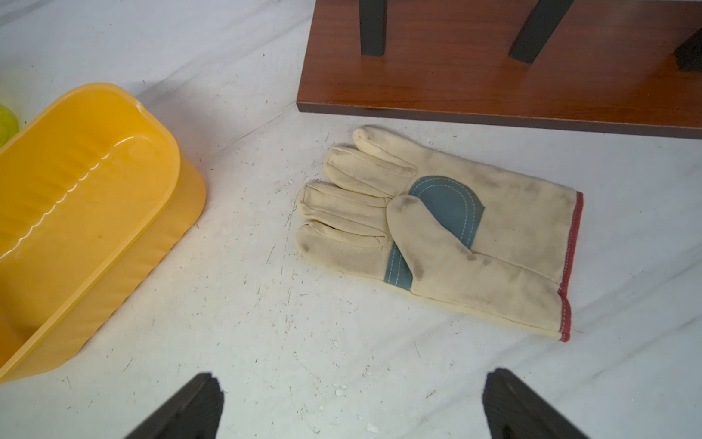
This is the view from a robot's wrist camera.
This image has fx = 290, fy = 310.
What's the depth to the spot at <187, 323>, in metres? It's 0.267 metres away.
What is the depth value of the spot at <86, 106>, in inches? Looks like 11.2 inches.
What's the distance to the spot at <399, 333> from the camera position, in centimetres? Depth: 25.2 centimetres.
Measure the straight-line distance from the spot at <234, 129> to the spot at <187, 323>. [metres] The distance is about 0.195 metres.
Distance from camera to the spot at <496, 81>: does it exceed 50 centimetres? no
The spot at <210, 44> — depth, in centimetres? Roughly 36.6 centimetres.
